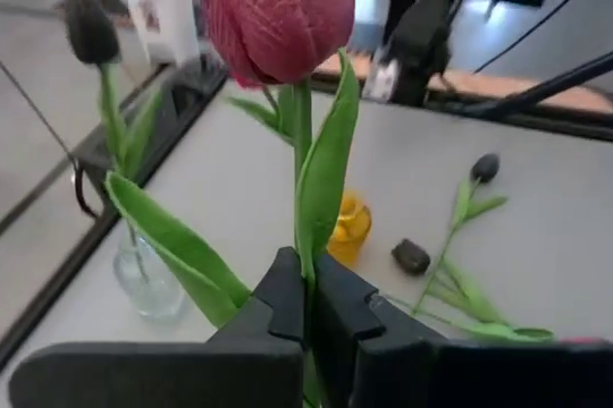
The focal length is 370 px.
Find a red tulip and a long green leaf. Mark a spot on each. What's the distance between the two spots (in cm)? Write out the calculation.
Red tulip: at (276, 35), depth ≈ 9.0 cm
Long green leaf: at (217, 292), depth ≈ 10.1 cm
Difference across the image ≈ 6.8 cm
Depth difference = 10.1 - 9.0 = 1.1 cm
Straight-line distance = √(difference across the image² + depth difference²) = √(6.8² + 1.1²) = 6.9 cm
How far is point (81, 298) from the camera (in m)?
0.45
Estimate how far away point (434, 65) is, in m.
0.61
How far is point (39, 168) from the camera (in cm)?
190.1
